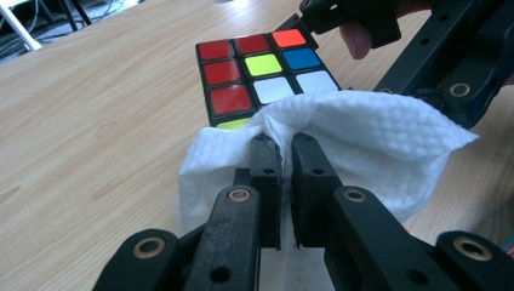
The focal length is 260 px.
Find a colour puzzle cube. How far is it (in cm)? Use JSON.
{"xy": [260, 68], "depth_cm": 11.8}
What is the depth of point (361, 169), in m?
0.09
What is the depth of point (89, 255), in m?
0.16
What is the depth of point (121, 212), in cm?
18.0
